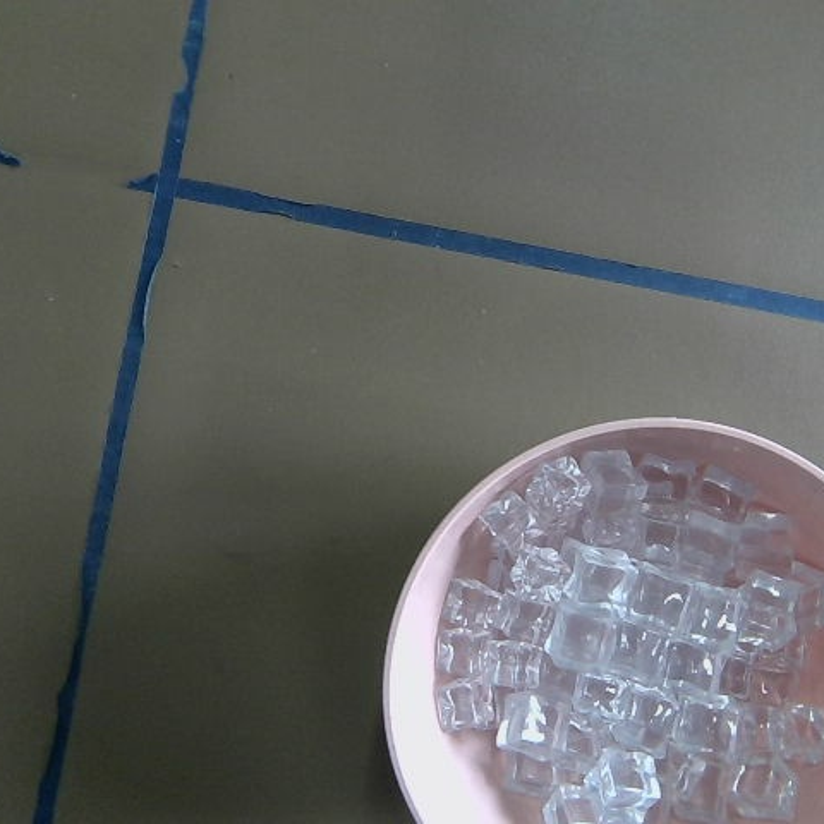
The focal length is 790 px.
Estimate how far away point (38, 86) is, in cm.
38.9
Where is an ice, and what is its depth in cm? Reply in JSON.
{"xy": [466, 702], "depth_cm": 33.8}
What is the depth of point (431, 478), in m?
0.388
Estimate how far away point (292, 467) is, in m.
0.390
